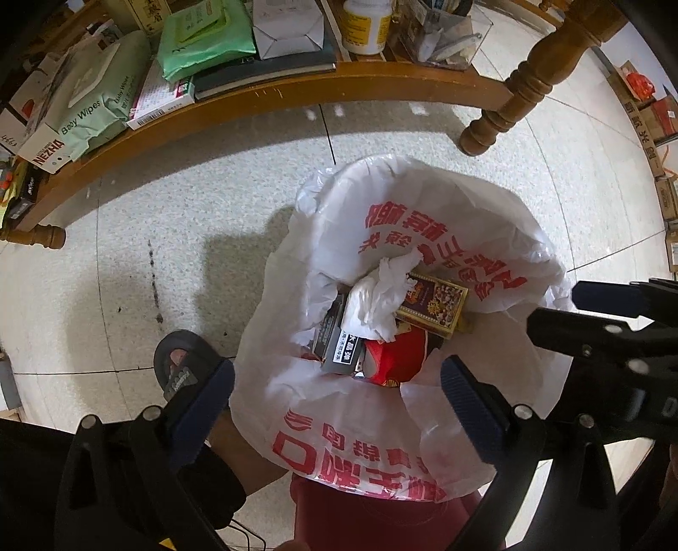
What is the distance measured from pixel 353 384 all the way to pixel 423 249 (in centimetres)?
18.4

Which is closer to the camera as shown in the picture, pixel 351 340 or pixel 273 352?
pixel 273 352

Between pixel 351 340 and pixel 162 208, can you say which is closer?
pixel 351 340

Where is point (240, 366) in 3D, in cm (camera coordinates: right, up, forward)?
(-5.4, -4.6, 13.6)

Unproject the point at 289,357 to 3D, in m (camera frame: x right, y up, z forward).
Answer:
(-0.040, -0.061, 0.210)

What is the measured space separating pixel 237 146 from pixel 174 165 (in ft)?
0.409

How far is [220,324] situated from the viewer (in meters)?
0.361

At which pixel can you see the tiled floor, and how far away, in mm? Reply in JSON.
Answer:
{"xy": [169, 211], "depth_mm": 361}

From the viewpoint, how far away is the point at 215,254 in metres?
0.363

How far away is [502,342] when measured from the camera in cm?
21.1

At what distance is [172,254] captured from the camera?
1.179 ft

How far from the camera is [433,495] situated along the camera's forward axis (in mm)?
143

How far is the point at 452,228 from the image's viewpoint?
0.627ft

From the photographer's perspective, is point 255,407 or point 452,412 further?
point 452,412

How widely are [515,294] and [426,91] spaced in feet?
0.804

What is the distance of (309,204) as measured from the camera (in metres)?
0.153

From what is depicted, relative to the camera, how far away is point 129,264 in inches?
13.95

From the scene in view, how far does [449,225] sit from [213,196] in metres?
0.349
